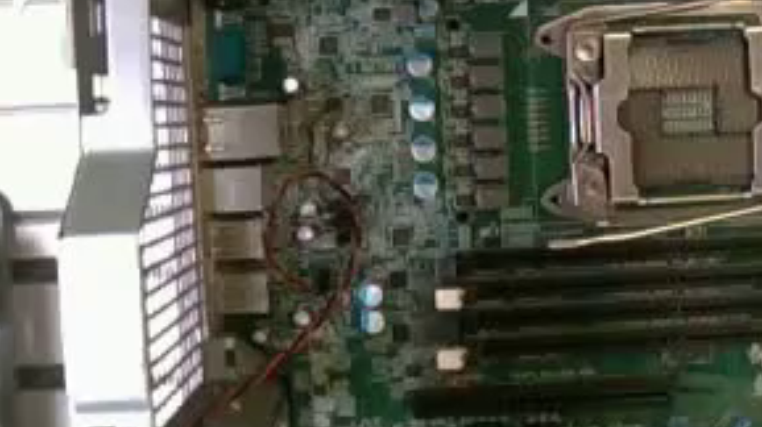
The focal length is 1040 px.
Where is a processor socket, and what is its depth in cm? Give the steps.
Position in the image: (689, 90)
Endpoints: (681, 3), (701, 205)
Size in pixels = sqrt((701 - 681)^2 + (205 - 3)^2) = 203 px
Real size: about 7.0 cm
Distance = focal length * real size / size in pixels = 1040 * 7.0 / 203 = 35.9 cm
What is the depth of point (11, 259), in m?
0.376
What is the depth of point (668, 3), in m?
0.356
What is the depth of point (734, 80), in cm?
35.6
